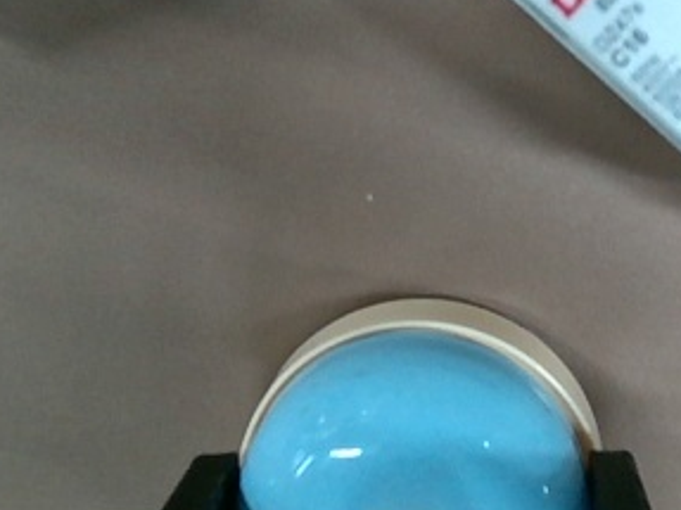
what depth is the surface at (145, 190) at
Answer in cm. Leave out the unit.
16.6

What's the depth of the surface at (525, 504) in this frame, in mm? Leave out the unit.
137

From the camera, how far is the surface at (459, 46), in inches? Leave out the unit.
6.0

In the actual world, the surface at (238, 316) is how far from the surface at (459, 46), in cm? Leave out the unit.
6.3

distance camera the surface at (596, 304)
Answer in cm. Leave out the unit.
16.3

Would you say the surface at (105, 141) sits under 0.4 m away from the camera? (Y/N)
Y

